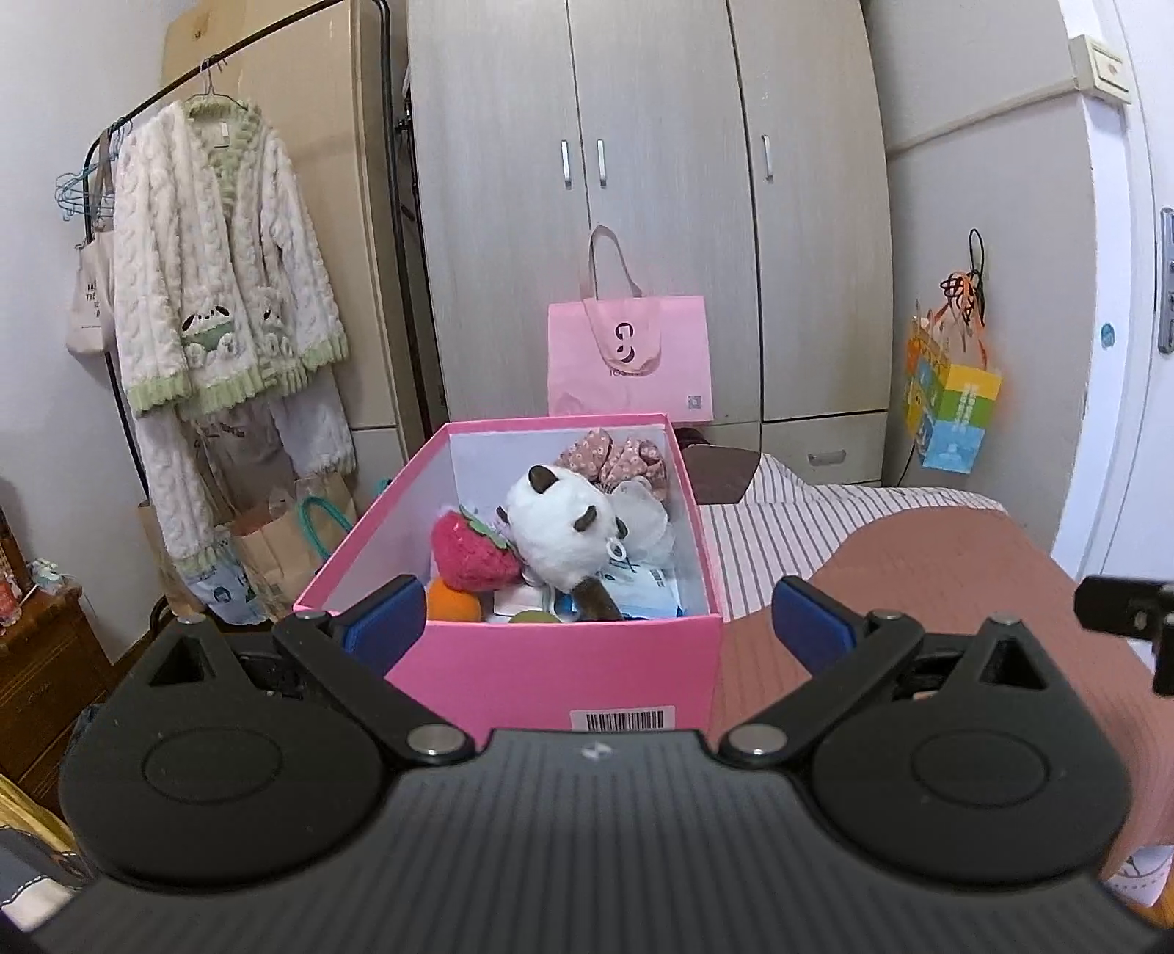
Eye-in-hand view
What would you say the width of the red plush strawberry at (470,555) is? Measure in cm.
5 centimeters
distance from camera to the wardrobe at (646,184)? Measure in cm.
103 centimeters
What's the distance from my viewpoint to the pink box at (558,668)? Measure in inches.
9 inches
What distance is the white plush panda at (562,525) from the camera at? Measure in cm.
34 centimeters
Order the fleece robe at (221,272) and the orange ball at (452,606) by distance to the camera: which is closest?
The orange ball
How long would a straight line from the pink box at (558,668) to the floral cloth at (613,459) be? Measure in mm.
233 millimeters
